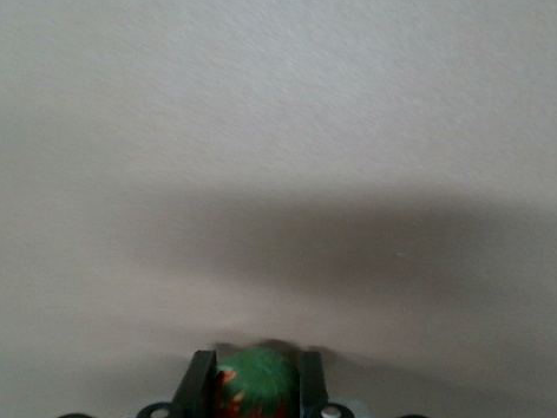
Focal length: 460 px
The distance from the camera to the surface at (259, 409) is 14 cm.
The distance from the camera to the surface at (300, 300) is 16 cm.
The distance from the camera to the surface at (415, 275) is 15 cm.
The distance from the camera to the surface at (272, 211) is 16 cm.
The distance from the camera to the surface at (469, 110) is 14 cm.
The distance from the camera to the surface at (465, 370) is 15 cm.
